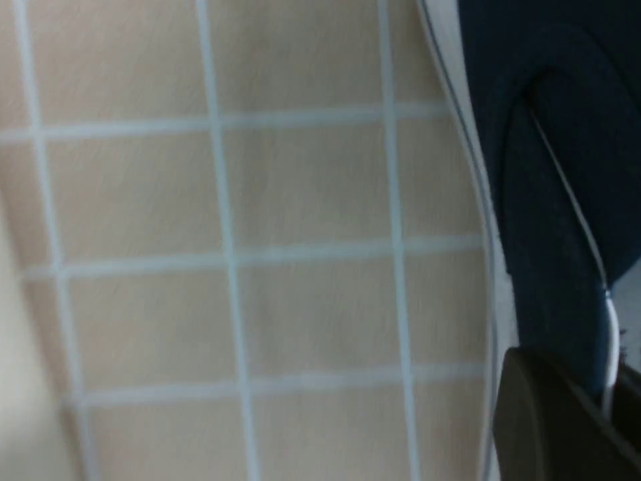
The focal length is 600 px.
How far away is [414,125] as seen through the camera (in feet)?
0.54

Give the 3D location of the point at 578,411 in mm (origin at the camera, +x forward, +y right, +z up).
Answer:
(95, 40, -27)

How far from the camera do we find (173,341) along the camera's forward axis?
0.554 ft

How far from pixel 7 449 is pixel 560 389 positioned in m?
0.13

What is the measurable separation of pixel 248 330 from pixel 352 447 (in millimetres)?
46

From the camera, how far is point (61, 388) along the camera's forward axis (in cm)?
16.9

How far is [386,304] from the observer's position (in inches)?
6.65

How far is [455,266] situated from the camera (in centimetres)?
16.8

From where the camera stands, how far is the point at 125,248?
16.6 centimetres

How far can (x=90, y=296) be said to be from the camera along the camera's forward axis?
0.17m

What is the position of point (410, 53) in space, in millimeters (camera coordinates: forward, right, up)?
(163, 24, 50)

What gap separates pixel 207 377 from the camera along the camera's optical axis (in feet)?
0.56

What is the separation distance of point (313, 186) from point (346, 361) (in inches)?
1.97

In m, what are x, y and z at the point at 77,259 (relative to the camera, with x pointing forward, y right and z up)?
(0.166, -0.067, -0.005)

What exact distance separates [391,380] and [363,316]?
20 millimetres

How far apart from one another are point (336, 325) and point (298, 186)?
0.132 feet

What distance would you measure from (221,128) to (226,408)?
0.08 meters

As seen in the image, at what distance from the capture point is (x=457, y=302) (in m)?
0.17
